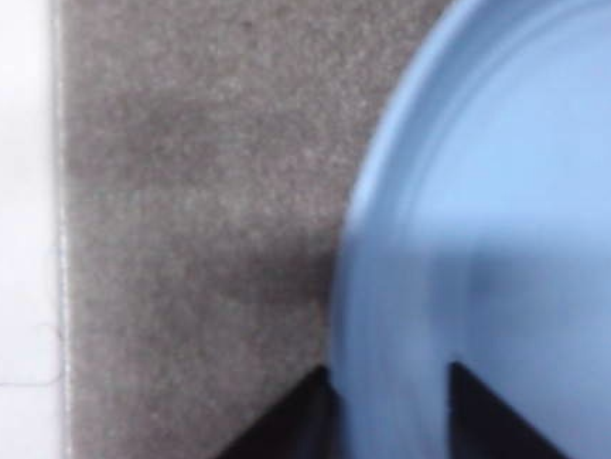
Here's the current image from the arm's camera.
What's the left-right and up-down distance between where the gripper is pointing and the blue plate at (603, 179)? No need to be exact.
45 mm right, then 34 mm up
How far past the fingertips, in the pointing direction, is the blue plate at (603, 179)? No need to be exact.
26 mm
